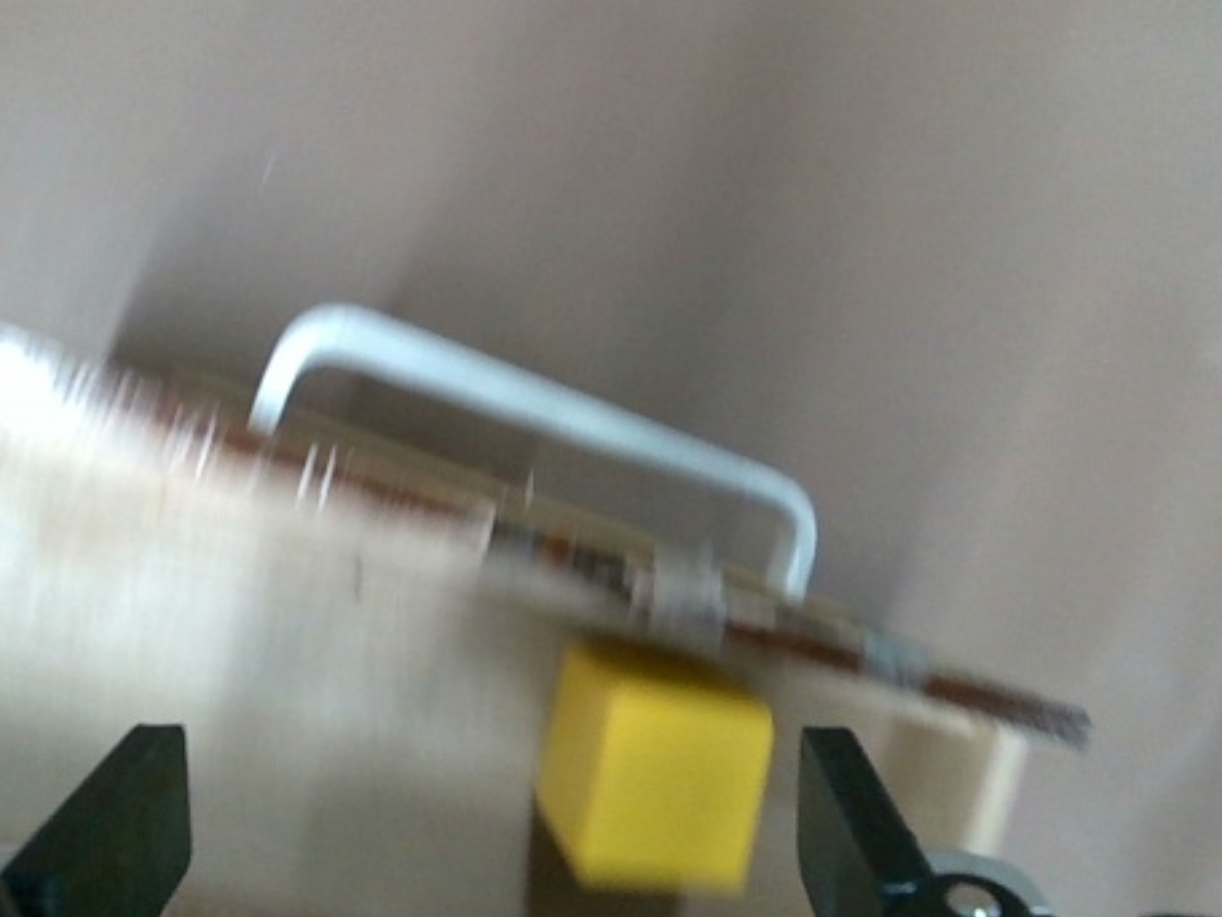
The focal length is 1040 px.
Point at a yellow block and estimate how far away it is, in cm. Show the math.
Position in the image: (655, 768)
Endpoints: (539, 754), (759, 801)
Apparent size = sqrt((759 - 539)^2 + (801 - 754)^2) = 225 px
Real size ≈ 6.4 cm
Depth = focal length * real size / apparent size = 1040 * 6.4 / 225 = 29.6 cm
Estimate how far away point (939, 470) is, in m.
0.50
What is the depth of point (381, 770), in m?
0.29
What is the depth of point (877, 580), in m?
0.49
